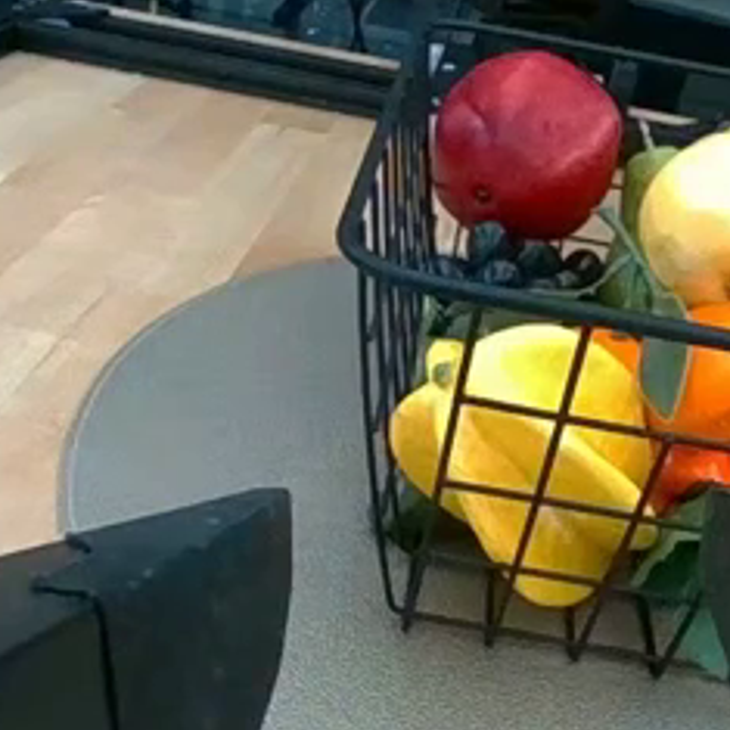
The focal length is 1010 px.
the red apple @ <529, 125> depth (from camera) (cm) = 43.7
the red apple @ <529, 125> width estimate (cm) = 8.2
